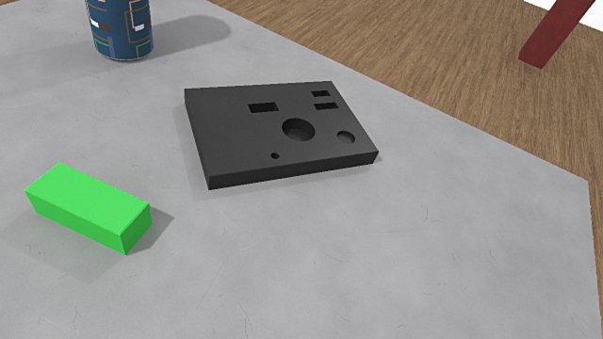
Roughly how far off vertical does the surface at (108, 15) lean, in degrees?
0°
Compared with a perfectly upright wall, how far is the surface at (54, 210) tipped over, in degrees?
0°
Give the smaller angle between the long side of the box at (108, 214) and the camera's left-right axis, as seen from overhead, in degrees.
21°
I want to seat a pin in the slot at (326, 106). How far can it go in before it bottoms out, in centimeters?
0.7 centimeters
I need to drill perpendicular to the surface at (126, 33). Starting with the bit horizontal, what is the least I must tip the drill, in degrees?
0°
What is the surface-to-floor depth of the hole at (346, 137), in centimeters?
0.4 centimeters
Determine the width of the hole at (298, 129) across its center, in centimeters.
3.0 centimeters
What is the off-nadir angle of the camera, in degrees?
44°
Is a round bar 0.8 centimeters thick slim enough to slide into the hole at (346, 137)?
Yes
